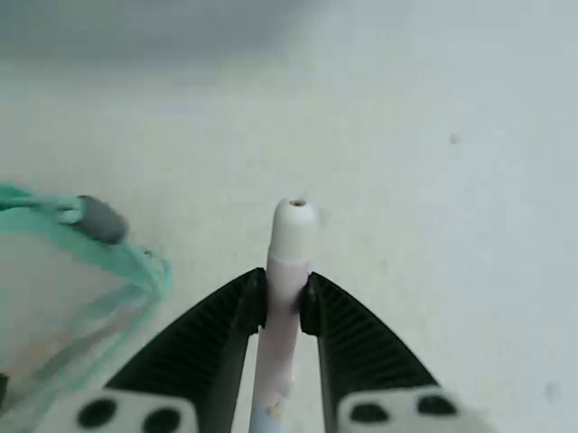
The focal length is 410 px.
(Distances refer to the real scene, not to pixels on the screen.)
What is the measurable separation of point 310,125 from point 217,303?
26.7 cm

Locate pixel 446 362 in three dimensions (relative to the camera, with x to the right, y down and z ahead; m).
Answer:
(0.115, 0.112, 0.315)

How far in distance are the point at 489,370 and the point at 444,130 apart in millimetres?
200

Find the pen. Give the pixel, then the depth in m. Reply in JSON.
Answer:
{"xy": [291, 262], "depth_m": 0.130}

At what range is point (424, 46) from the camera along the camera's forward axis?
14.76 inches

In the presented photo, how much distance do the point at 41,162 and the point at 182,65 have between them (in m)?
0.146

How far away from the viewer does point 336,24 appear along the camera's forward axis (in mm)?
375

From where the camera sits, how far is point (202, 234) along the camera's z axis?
1.103 feet

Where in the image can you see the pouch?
[73, 271]

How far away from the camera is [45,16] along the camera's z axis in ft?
1.203

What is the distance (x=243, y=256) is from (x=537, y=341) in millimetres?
241

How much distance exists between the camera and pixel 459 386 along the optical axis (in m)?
0.310

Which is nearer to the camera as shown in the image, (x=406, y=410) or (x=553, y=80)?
(x=406, y=410)

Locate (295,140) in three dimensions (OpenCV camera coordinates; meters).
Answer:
(-0.001, -0.067, 0.355)

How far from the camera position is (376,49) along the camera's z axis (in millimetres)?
373

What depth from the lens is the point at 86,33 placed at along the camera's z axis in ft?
1.200

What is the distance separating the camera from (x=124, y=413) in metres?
0.073

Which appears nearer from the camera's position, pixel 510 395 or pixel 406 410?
pixel 406 410
